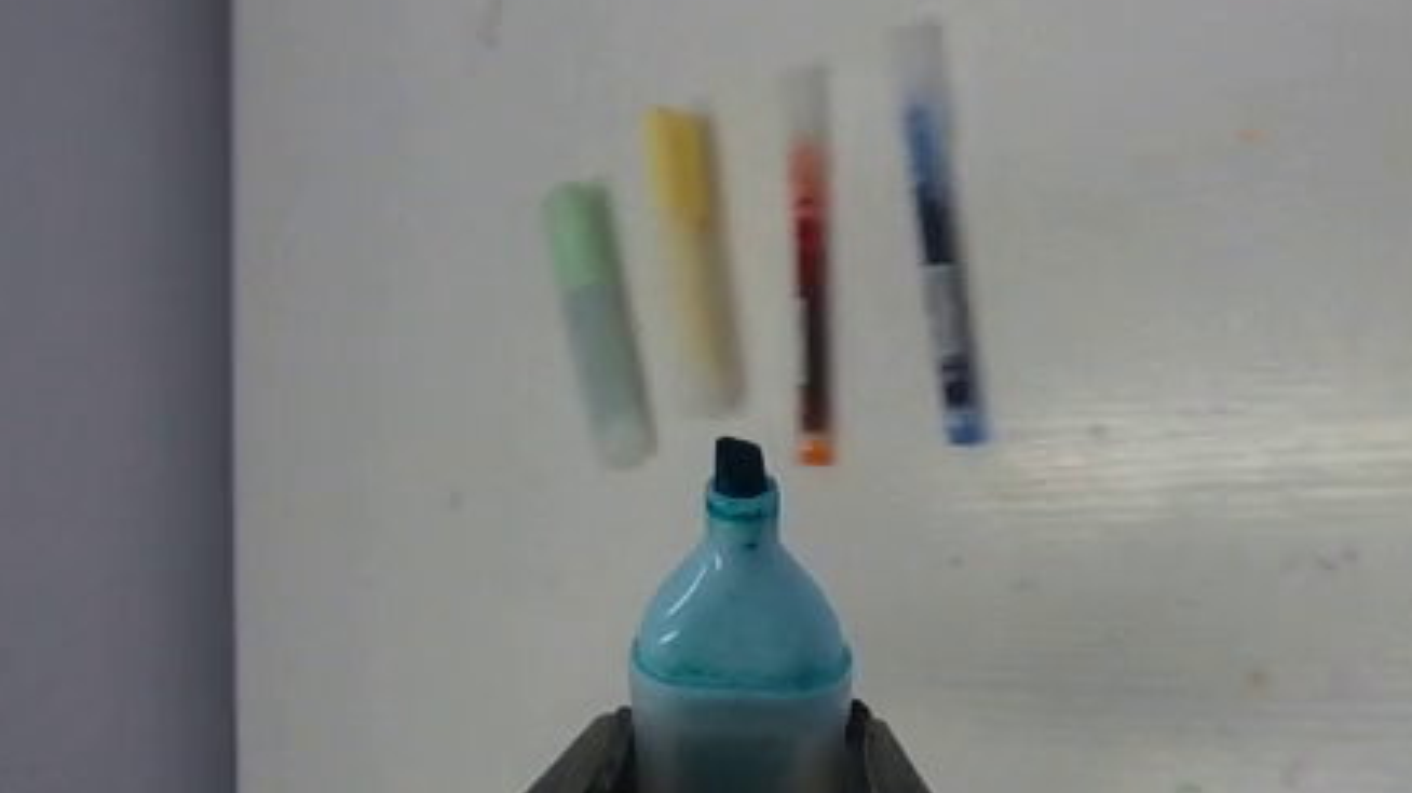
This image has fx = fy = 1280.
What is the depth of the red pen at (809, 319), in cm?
46.0
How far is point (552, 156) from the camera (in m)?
0.546
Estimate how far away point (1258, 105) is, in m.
0.349
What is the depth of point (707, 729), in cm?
13.4
